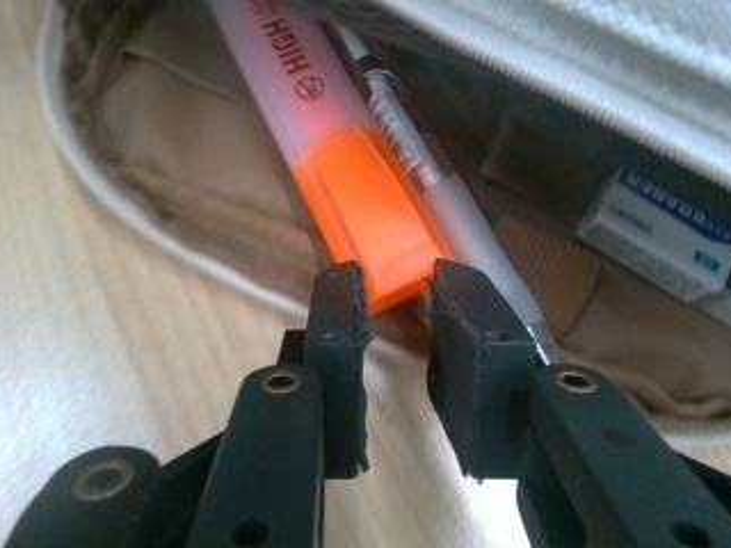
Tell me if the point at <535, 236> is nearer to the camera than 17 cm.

yes

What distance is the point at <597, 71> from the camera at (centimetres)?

7.7 cm

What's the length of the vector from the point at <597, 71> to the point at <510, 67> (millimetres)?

13 mm

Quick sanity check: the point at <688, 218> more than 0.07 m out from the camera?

yes

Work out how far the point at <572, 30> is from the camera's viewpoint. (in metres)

0.075 m

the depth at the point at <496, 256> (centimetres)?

10.7 cm

